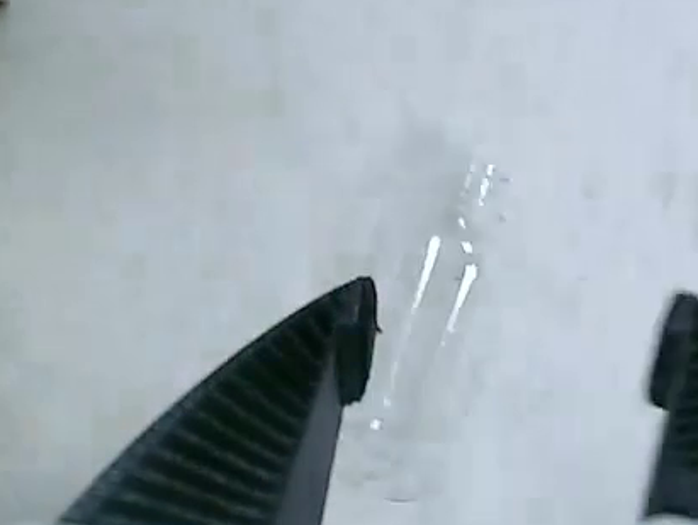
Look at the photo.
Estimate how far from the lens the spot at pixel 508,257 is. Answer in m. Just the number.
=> 0.264
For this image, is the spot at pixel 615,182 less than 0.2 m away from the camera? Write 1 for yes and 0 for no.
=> 0
